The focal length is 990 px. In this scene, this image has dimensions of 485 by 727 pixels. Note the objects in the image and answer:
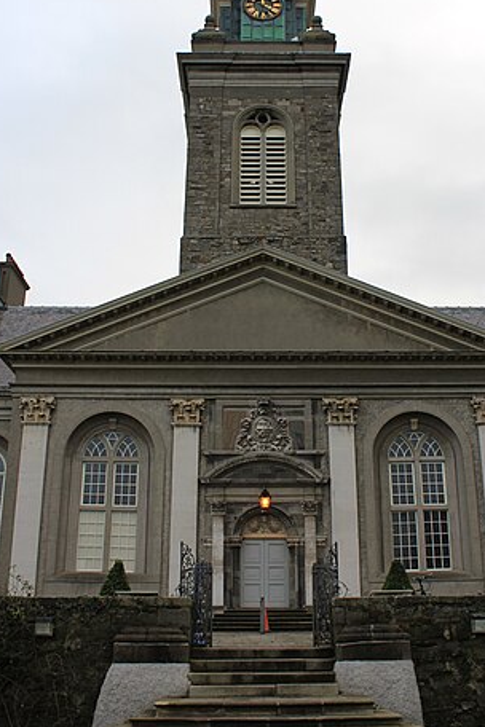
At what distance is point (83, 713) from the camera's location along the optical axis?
57.2 ft

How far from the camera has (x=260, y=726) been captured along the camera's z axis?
1435cm

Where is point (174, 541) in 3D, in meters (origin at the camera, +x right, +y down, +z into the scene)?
(-1.89, 4.95, 27.99)

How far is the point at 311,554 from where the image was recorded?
28084 millimetres

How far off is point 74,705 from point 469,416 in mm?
15838

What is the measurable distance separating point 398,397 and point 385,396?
0.39 meters

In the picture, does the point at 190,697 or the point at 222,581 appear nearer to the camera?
the point at 190,697

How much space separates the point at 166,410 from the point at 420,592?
896 cm

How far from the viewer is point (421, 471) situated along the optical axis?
29396 mm

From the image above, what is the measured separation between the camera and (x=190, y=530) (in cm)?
2808

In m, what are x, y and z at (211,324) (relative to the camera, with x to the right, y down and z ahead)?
(-0.94, -1.18, 30.03)

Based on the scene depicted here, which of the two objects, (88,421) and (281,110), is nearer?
(88,421)

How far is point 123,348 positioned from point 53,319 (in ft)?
27.6

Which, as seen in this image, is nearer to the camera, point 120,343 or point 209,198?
point 120,343

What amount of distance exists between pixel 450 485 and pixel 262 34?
22.2m

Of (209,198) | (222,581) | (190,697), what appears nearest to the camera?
(190,697)

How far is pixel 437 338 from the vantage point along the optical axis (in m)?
29.7

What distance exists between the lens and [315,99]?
3887 centimetres

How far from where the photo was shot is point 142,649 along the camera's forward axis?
1718cm

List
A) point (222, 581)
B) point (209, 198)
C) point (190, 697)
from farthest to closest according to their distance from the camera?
point (209, 198) → point (222, 581) → point (190, 697)

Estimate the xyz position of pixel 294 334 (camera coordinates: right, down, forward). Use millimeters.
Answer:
(1561, -890, 29908)

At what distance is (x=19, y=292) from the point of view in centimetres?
4168

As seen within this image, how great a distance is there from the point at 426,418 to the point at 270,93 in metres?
16.1
